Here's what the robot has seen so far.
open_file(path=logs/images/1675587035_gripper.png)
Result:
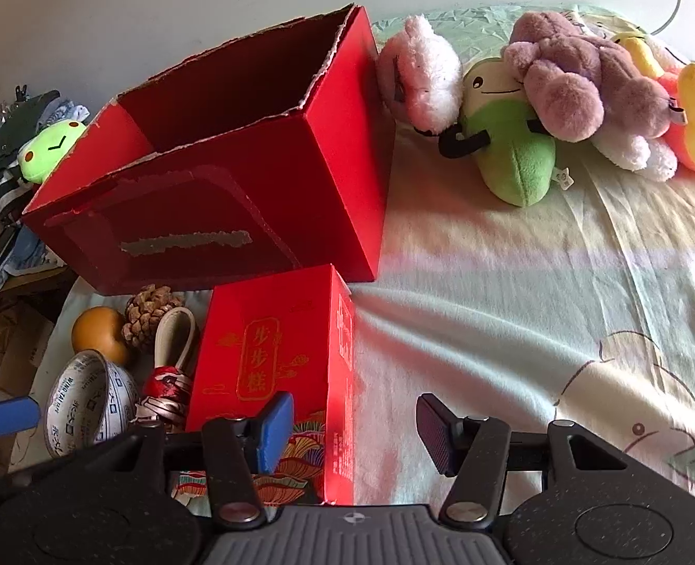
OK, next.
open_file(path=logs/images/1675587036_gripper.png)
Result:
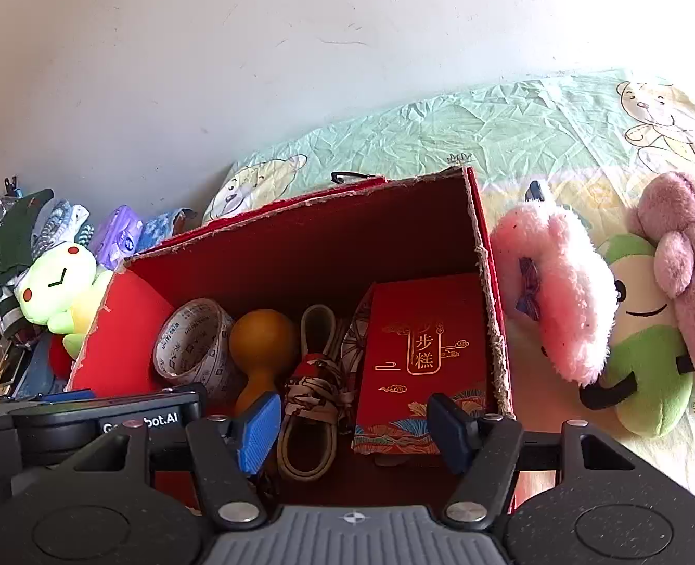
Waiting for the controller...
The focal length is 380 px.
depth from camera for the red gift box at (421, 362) approximately 243 mm
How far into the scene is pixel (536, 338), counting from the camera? approximately 263 mm
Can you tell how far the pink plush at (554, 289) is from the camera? approximately 173 mm
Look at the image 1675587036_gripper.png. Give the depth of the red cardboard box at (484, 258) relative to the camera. approximately 165 mm
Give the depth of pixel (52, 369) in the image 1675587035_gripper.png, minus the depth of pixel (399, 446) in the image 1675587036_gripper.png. 109 mm
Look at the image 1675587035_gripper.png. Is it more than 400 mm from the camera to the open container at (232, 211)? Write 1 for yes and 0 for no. 0
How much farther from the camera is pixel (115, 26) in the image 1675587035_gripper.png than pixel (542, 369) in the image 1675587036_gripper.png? 350 mm
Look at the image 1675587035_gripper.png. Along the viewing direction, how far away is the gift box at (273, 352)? approximately 199 mm
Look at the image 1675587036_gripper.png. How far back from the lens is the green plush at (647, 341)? approximately 171 mm
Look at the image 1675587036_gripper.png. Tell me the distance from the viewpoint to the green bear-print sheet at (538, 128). approximately 416 mm
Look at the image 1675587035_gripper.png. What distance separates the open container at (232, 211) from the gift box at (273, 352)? approximately 87 mm
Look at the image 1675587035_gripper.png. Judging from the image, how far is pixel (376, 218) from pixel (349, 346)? approximately 94 mm
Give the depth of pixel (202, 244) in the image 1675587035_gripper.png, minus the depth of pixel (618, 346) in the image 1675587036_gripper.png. 70 mm
